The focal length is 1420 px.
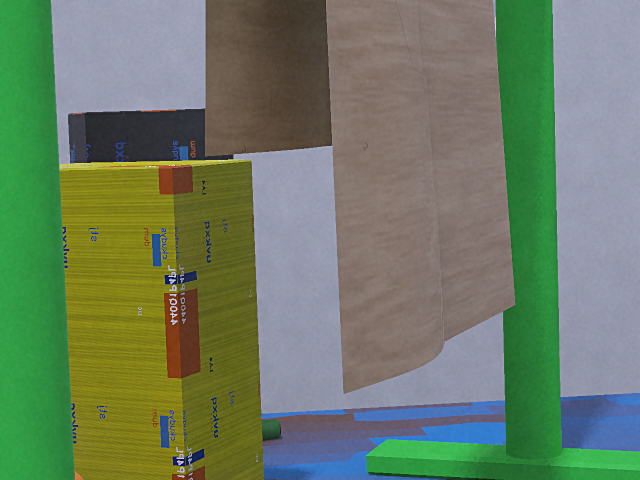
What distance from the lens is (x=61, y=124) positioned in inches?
126.95

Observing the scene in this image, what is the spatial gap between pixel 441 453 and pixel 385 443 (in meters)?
0.036

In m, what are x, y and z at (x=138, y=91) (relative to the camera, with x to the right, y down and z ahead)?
(-0.406, -0.332, 3.178)

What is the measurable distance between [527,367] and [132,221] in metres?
0.218

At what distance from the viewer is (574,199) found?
2.993 metres

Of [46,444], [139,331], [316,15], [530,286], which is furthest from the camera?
[530,286]

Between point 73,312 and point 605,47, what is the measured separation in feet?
8.275

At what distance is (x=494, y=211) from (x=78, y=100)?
9.113ft

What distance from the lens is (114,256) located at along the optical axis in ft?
1.814

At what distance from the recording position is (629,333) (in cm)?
299.4

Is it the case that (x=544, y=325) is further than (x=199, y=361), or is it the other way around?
(x=544, y=325)

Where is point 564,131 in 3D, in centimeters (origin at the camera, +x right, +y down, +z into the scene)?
(51.3, -22.8, 298.5)

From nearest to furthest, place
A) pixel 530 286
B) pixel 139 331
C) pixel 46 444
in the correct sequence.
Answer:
1. pixel 46 444
2. pixel 139 331
3. pixel 530 286

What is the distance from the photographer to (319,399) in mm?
3153

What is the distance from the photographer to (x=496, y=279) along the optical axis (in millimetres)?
517

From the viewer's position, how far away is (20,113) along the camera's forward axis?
0.241m

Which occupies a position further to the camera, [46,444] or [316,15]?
[316,15]

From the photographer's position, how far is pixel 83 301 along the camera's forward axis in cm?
56.1

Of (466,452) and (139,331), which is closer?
(139,331)

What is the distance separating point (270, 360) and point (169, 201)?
264.4cm

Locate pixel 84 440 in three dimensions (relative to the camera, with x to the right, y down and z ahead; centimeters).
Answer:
(-9.4, 8.0, 56.7)

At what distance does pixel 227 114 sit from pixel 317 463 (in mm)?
365

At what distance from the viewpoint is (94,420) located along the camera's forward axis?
564mm
